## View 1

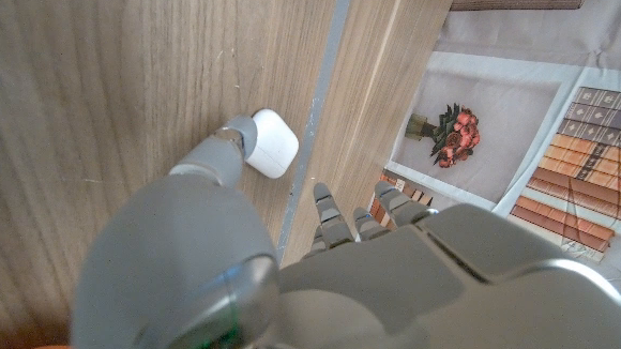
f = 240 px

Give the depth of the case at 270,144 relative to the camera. 7.7 inches
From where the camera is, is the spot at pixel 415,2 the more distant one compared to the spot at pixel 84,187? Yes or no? Yes
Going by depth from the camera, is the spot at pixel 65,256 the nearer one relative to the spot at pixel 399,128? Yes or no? Yes
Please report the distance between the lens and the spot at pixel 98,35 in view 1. 4.4 inches
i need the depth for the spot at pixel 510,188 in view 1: 14.6 inches
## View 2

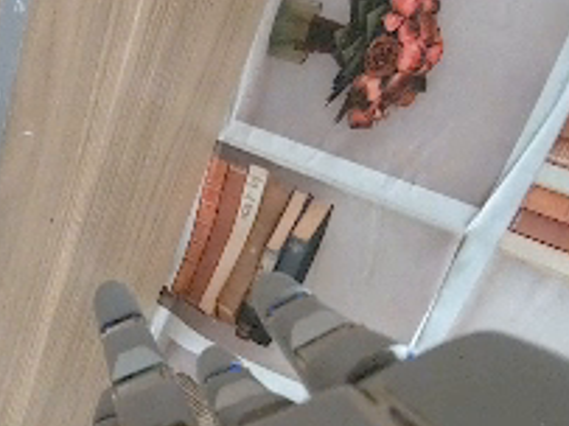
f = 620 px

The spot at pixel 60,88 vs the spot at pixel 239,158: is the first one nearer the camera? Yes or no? Yes
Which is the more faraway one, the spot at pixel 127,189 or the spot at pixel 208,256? The spot at pixel 208,256
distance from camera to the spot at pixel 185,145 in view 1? 6.4 inches
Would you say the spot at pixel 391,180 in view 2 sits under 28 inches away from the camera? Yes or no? Yes
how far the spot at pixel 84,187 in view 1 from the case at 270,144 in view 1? 4.6 inches
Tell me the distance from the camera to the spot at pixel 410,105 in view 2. 19.0 inches
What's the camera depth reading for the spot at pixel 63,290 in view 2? 15.8 inches
